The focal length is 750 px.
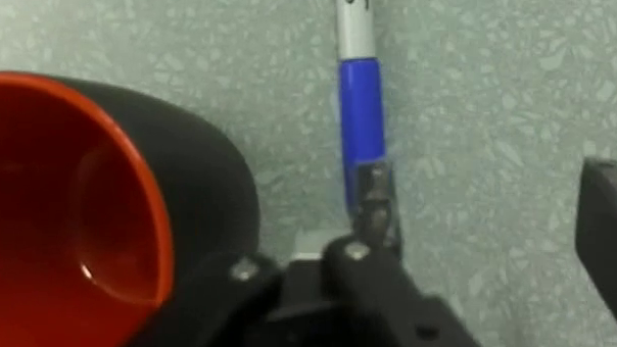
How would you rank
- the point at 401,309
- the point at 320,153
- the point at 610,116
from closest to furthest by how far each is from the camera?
the point at 401,309 < the point at 610,116 < the point at 320,153

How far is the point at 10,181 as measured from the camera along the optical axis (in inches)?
9.19

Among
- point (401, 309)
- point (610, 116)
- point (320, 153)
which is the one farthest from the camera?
point (320, 153)

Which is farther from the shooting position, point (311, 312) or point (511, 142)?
point (511, 142)

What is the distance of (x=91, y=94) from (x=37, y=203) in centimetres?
8.0

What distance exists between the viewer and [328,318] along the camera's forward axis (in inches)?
4.65

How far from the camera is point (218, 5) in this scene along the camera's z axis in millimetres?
254

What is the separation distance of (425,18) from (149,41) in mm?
97

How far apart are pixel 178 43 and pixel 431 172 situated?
3.85 inches

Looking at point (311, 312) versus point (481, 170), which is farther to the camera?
point (481, 170)

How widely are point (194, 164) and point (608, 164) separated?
0.106 meters

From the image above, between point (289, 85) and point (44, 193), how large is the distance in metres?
0.087

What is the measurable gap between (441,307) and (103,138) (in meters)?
0.174

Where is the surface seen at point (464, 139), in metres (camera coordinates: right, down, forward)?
(0.049, -0.011, 0.233)

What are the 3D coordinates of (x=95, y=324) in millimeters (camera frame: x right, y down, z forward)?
(-66, 47, 242)

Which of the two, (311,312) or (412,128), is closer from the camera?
(311,312)

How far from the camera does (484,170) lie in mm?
232

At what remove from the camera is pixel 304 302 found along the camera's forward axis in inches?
4.78

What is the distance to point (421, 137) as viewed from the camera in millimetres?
237

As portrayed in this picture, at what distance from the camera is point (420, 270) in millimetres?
240

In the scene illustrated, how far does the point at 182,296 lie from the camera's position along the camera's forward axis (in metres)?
0.115

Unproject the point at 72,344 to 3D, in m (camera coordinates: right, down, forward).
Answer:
(-0.069, 0.050, 0.229)

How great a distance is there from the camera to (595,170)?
16.0 centimetres
